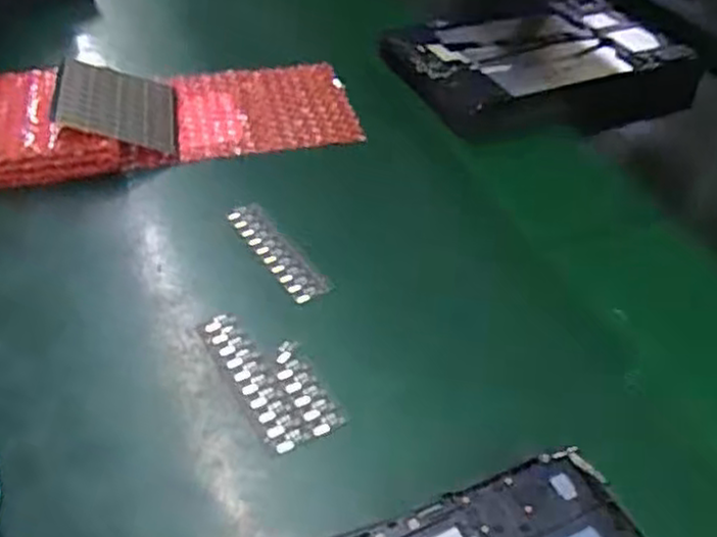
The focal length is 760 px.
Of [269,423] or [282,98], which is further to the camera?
[282,98]

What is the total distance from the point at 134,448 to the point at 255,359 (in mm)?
76

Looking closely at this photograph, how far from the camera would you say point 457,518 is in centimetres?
30.8

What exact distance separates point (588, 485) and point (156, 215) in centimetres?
38.4

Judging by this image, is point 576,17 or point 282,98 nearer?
point 282,98

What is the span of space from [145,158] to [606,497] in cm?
37.7

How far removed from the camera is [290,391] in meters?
0.389

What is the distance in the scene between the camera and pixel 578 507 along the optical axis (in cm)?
31.6

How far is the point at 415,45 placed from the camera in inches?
24.66

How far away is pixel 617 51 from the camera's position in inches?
25.54

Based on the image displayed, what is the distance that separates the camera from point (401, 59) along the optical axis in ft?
2.061

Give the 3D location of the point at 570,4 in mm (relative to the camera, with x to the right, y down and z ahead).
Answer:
(193, -240, 692)

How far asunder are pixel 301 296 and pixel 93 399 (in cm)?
12.6

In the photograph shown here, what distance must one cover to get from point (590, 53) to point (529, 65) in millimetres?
75

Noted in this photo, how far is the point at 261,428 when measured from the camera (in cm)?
37.5

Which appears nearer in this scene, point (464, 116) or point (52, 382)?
point (52, 382)

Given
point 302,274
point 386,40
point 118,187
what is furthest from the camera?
point 386,40

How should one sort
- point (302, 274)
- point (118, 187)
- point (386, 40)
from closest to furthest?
point (302, 274) < point (118, 187) < point (386, 40)

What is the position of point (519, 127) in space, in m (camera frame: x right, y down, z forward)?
(0.122, -0.107, 0.577)

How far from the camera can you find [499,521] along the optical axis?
1.014 feet

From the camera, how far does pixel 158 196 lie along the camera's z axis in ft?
1.931

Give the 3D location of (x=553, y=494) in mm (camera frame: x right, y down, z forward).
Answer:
(82, 95, 321)

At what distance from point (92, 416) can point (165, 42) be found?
0.640m
